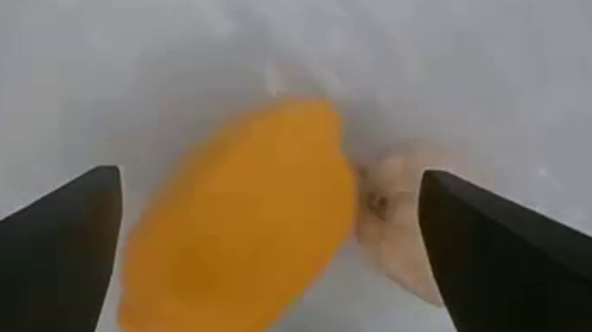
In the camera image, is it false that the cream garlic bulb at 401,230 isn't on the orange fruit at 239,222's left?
no
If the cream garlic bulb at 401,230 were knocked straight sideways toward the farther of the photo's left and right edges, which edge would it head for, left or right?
left
